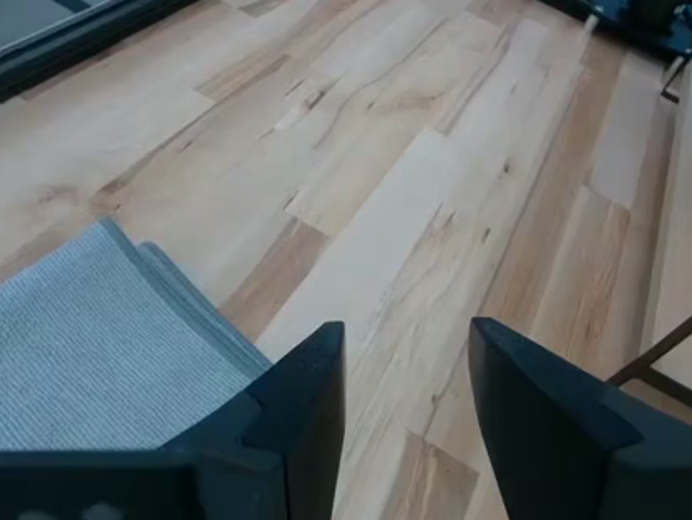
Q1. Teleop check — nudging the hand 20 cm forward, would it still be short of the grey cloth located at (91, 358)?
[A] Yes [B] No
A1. B

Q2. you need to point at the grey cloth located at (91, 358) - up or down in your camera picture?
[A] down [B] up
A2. A

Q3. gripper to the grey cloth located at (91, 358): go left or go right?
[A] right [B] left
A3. B

